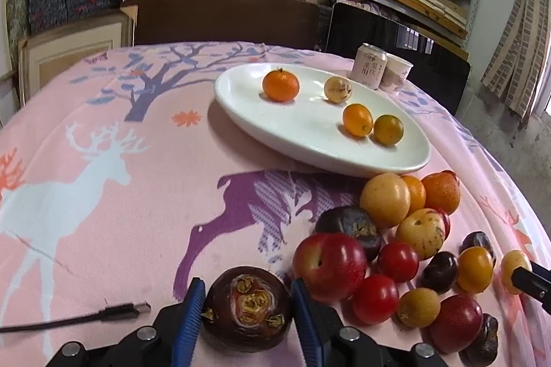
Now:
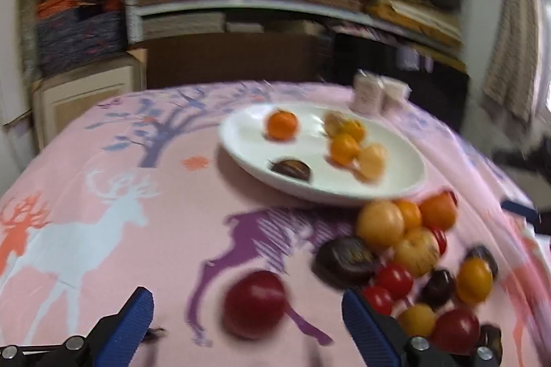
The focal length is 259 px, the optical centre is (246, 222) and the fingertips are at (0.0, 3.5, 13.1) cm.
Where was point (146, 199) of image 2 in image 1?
[130, 155]
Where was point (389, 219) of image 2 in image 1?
[396, 193]
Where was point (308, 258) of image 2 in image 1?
[307, 228]
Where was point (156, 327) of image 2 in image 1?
[140, 301]
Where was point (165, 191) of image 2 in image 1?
[151, 147]
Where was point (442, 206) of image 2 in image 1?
[446, 187]
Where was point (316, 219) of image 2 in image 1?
[316, 186]
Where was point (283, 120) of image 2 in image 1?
[282, 80]
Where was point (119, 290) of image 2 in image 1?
[99, 259]
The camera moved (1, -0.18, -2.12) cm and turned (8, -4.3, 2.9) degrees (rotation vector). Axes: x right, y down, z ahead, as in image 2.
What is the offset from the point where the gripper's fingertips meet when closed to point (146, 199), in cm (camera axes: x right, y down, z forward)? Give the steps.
Match in image 1: (130, 155)
Lens distortion: too large to triangulate
Estimated depth ≈ 24.5 cm
Right of the camera ≈ -10.1 cm
Down from the camera ≈ -2.2 cm
Offset = (right, down, depth) - fingertips = (-10.1, -2.2, 24.5) - (0.0, 3.5, 13.1) = (-10.1, -5.7, 11.4) cm
Would the fingertips close on that exact spot? no
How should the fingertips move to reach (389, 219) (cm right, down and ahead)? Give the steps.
Match in image 1: (396, 193)
Lens distortion: too large to triangulate
Estimated depth ≈ 17.9 cm
Right of the camera ≈ 11.1 cm
Down from the camera ≈ -0.2 cm
Offset = (right, down, depth) - fingertips = (11.1, -0.2, 17.9) - (0.0, 3.5, 13.1) = (11.1, -3.7, 4.8) cm
Would the fingertips close on that exact spot? no
